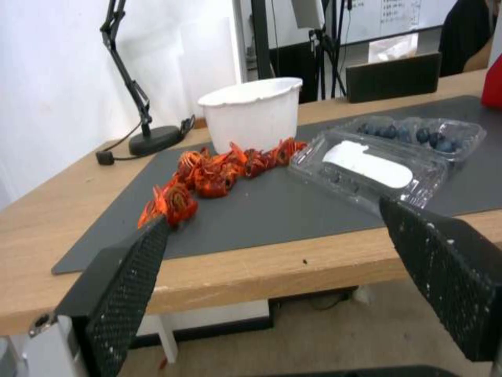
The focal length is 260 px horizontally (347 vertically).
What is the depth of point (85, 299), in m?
0.07
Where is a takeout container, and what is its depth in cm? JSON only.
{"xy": [253, 114], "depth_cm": 46.5}
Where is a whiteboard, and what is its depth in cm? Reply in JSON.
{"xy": [375, 19], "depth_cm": 231.8}
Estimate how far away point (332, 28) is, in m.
1.84
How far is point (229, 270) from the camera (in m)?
0.27
